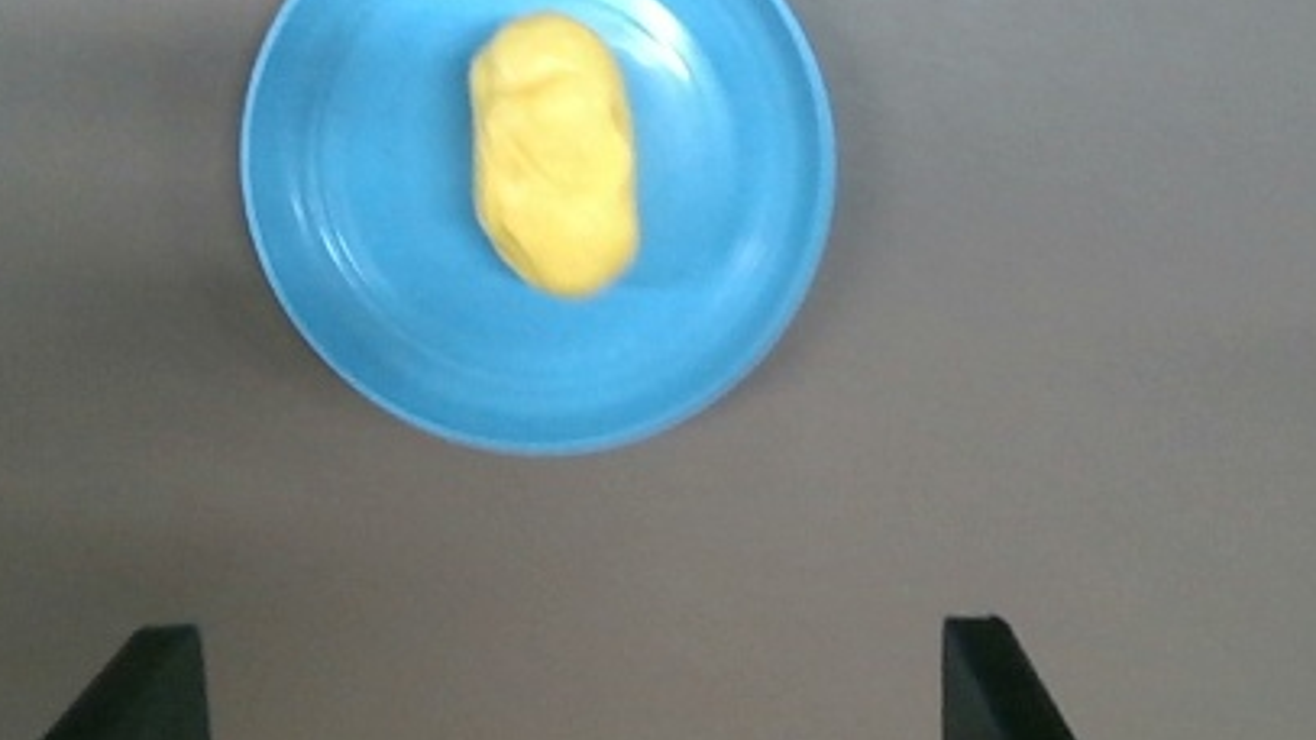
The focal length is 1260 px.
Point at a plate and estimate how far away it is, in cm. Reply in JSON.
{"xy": [379, 263], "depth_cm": 43.8}
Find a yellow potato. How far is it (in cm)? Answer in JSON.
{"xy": [554, 127], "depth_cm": 38.8}
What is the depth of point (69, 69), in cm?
43.3
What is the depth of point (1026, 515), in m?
0.464
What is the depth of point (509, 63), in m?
0.389
